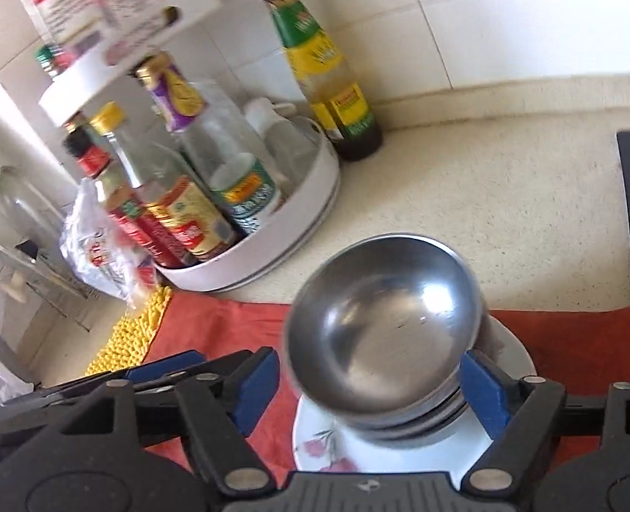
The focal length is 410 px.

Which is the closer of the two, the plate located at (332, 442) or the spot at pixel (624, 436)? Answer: The spot at pixel (624, 436)
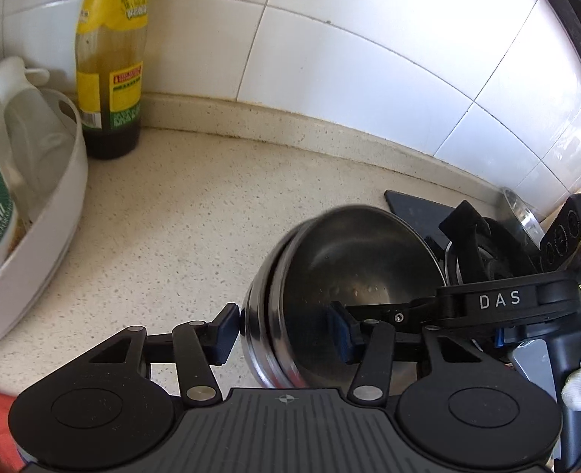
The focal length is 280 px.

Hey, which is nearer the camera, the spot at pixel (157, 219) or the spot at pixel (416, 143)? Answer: The spot at pixel (157, 219)
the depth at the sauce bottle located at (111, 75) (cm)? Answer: Approximately 17.4 centimetres
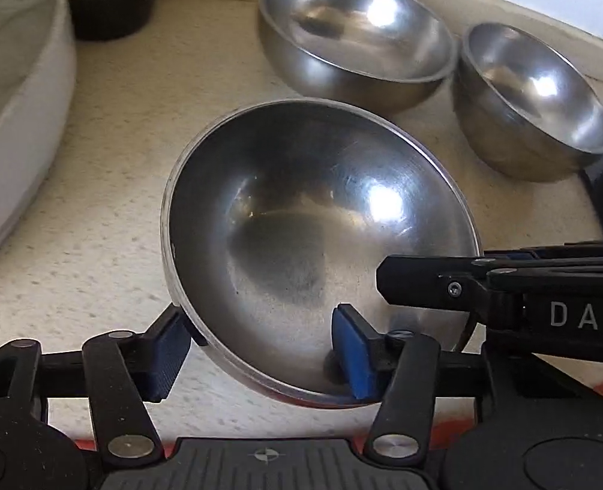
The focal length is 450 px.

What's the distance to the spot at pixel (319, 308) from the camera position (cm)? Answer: Approximately 16.6 centimetres
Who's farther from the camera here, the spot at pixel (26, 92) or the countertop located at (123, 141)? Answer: The countertop located at (123, 141)
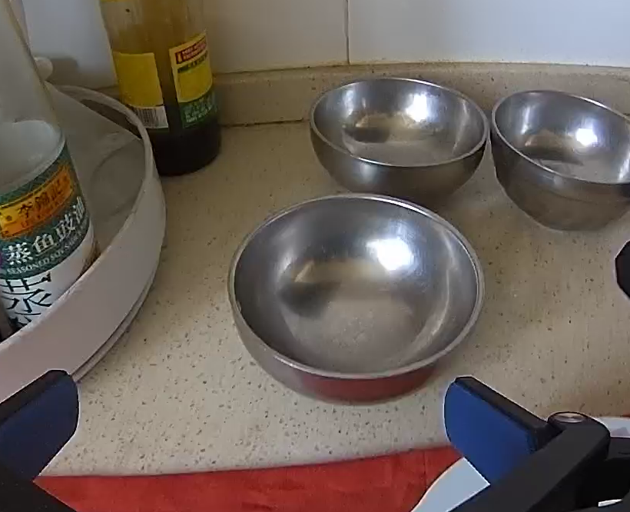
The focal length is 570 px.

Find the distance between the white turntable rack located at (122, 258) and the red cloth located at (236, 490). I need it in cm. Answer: Approximately 12.7 centimetres
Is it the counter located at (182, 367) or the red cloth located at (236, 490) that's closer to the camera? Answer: The red cloth
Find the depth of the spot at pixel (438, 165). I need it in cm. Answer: Approximately 32.2 centimetres
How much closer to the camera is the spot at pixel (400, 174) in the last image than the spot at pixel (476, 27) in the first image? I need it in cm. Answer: 8.6 centimetres
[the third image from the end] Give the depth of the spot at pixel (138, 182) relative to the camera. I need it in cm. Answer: Approximately 24.2 centimetres
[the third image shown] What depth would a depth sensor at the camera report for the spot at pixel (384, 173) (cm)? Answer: Approximately 18.0 centimetres
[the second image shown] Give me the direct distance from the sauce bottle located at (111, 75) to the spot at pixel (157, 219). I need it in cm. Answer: Approximately 13.7 centimetres
